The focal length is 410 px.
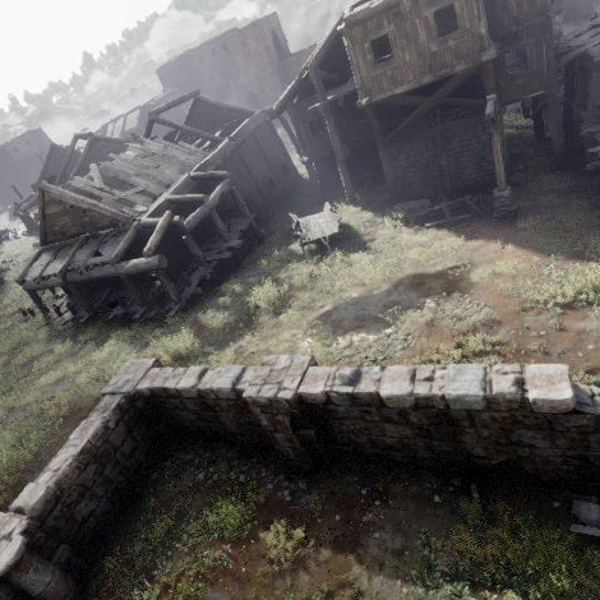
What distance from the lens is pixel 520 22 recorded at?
54.0 feet

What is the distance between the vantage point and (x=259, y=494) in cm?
954

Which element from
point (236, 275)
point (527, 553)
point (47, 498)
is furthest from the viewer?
point (236, 275)

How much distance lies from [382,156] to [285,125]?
42.3 ft

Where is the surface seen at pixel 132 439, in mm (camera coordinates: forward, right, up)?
(10858, -4578, -3801)

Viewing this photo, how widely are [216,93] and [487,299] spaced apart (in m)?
59.2

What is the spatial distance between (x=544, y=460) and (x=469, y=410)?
1.72 metres

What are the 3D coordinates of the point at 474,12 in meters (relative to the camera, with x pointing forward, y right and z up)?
(14.75, 6.08, 10.11)

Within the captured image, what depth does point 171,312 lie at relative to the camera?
17.8m

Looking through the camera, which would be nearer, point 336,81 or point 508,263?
point 508,263

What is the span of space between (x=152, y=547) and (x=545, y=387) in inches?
344

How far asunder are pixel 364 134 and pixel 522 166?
810 centimetres

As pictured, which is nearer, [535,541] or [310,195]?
[535,541]

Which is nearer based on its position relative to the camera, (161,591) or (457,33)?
(161,591)

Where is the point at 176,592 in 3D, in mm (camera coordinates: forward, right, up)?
(7994, -2474, -5853)

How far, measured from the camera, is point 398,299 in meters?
14.6

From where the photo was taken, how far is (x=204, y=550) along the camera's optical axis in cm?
873

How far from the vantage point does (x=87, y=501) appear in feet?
31.4

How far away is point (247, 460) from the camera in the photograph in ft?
34.5

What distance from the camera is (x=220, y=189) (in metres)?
20.8

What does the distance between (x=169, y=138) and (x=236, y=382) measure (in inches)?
1044

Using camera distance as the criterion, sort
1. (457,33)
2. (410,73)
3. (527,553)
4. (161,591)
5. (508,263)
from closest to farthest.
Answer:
(527,553), (161,591), (508,263), (457,33), (410,73)

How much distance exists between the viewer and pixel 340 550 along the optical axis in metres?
7.93
